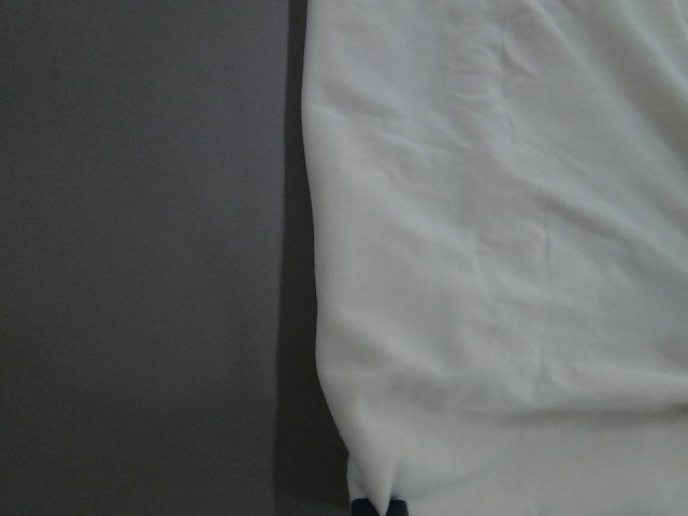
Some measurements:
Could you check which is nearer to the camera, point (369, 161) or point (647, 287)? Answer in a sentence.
In this photo, of point (369, 161) and point (647, 287), the one closer to the camera is point (369, 161).
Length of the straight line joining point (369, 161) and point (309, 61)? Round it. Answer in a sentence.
The 3D distance between point (369, 161) and point (309, 61) comes to 0.04m.
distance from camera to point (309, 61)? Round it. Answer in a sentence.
The range from the camera to point (309, 61) is 0.19m.
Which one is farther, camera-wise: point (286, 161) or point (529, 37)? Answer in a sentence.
Given point (286, 161) and point (529, 37), the farther one from the lens is point (529, 37).
